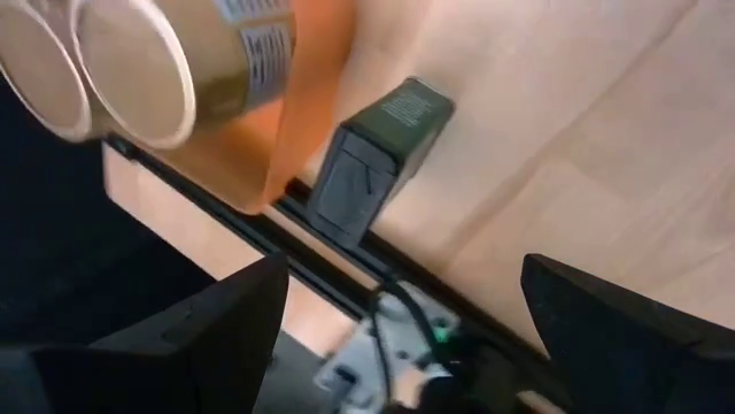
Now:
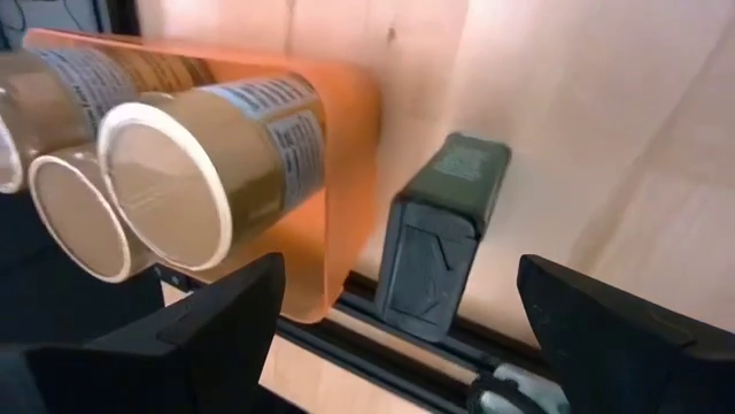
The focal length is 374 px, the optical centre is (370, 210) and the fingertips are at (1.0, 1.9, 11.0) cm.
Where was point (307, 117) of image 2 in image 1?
[280, 30]
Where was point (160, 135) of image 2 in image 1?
[136, 11]
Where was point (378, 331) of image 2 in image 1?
[305, 233]
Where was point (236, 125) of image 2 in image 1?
[211, 23]
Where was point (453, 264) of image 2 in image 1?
[374, 190]
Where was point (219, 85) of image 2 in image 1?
out of view
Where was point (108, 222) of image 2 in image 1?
[70, 78]
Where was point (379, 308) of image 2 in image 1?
[308, 212]
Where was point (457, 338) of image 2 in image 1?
[367, 251]
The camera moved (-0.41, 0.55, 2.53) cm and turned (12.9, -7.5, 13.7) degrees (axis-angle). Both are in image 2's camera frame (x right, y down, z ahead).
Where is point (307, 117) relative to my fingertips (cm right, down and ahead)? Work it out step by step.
Match in image 1: (280, 30)
Lens distortion: small
With the camera's turn undone = (280, 30) rotated by (-12.9, 7.5, -13.7) degrees = (308, 145)
Shift in y = 145 - 117 = 28 px
Pixels from centre = 145 - 210 = -65 px
Depth = (focal length * move down - pixels from centre * move ahead) / shift = (374 * 0.55 - (-65) * 2.53) / 28 = (205.7 - (-164.45)) / 28 = 370.15 / 28 = 13.2 cm
Right of the camera = (x - centre x) * depth / focal length = (307 - 370) * 13.2 / 374 = -2.2 cm
Down from the camera = (y - centre y) * depth / focal length = (117 - 210) * 13.2 / 374 = -3.3 cm
From the fingertips = (right, down, depth) - fingertips = (-2.2, -3.3, 13.2) - (1.0, 1.9, 11.0) = (-3.2, -5.2, 2.2) cm
If I closed now, would that point be between the fingertips? no
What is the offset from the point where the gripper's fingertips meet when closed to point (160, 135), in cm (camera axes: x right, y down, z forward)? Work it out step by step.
Match in image 1: (136, 11)
Lens distortion: small
With the camera's turn undone = (136, 11) rotated by (-12.9, 7.5, -13.7) degrees = (187, 164)
Shift in y = 164 - 135 = 29 px
Pixels from centre = 164 - 210 = -46 px
Depth = (focal length * move down - pixels from centre * move ahead) / shift = (374 * 0.55 - (-46) * 2.53) / 29 = (205.7 - (-116.38)) / 29 = 322.08 / 29 = 11.1 cm
Right of the camera = (x - centre x) * depth / focal length = (160 - 370) * 11.1 / 374 = -6.2 cm
Down from the camera = (y - centre y) * depth / focal length = (135 - 210) * 11.1 / 374 = -2.2 cm
From the fingertips = (right, down, depth) - fingertips = (-6.2, -2.2, 11.1) - (1.0, 1.9, 11.0) = (-7.2, -4.1, 0.1) cm
If I closed now, would that point be between the fingertips? no
